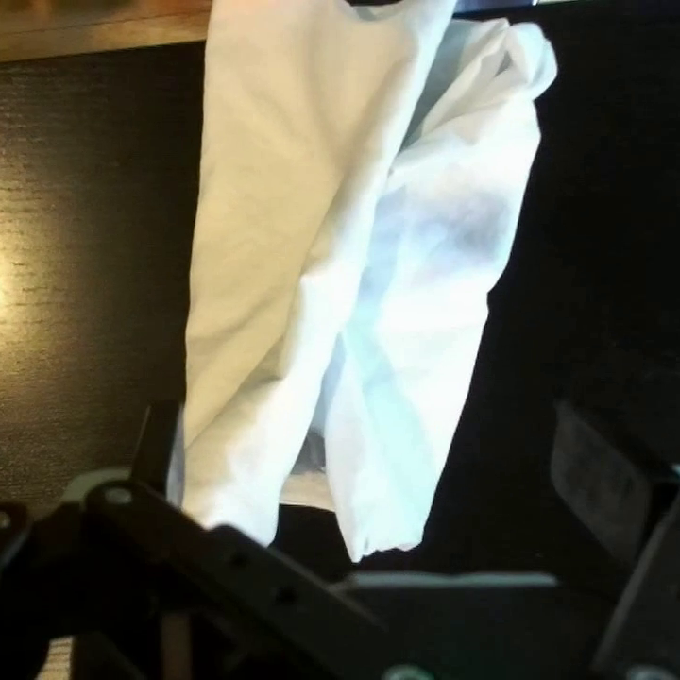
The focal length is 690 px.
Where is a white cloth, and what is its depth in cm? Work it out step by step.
Position in the image: (382, 277)
Opposite edges: (192, 265), (491, 286)
Span in the image = √((491 − 192)² + (286 − 265)²) = 300 px
Physical span ≈ 15.0 cm
Depth = focal length × physical span / span in the image = 690 × 15.0 / 300 = 34.5 cm
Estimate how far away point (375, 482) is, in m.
0.33
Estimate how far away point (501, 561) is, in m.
0.40
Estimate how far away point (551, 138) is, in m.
0.35
